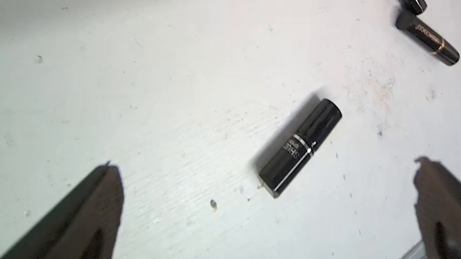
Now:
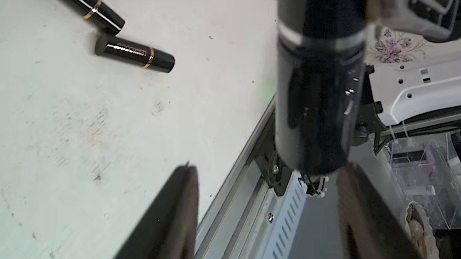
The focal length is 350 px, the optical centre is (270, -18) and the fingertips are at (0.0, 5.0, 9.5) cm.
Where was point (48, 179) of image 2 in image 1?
[350, 118]
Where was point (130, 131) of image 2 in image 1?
[408, 106]
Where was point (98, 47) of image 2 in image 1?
[400, 21]
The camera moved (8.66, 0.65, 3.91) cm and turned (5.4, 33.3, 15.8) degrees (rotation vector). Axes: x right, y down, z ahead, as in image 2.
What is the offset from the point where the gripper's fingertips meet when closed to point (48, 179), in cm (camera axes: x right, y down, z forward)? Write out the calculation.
Same point in image 1: (350, 118)
Lens distortion: small
With the camera's turn undone = (350, 118) rotated by (-5.4, -33.3, -15.8) degrees = (184, 160)
Parallax in x = 184 - 48 = 136 px
Pixels from centre = 184 - 270 = -86 px
Depth = (focal length · move right - pixels from centre · move ahead) / parallax = (350 · 8.66 - (-86) · 3.91) / 136 = (3031 - (-336.26)) / 136 = 3367.26 / 136 = 24.8 cm
Right of the camera ≈ -15.8 cm
Down from the camera ≈ 13.2 cm
From the fingertips = (right, down, depth) - fingertips = (-15.8, 13.2, 24.8) - (0.0, 5.0, 9.5) = (-15.8, 8.2, 15.3) cm
Between the fingers? no
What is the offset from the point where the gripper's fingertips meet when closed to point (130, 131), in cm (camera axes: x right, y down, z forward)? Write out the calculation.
Same point in image 1: (408, 106)
Lens distortion: small
With the camera's turn undone = (408, 106) rotated by (-5.4, -33.3, -15.8) degrees = (232, 120)
Parallax in x = 232 - 130 = 102 px
Pixels from centre = 232 - 270 = -38 px
Depth = (focal length · move right - pixels from centre · move ahead) / parallax = (350 · 8.66 - (-38) · 3.91) / 102 = (3031 - (-148.58)) / 102 = 3179.58 / 102 = 31.2 cm
Right of the camera ≈ -12.5 cm
Down from the camera ≈ 12.5 cm
From the fingertips = (right, down, depth) - fingertips = (-12.5, 12.5, 31.2) - (0.0, 5.0, 9.5) = (-12.5, 7.5, 21.7) cm
Between the fingers? no
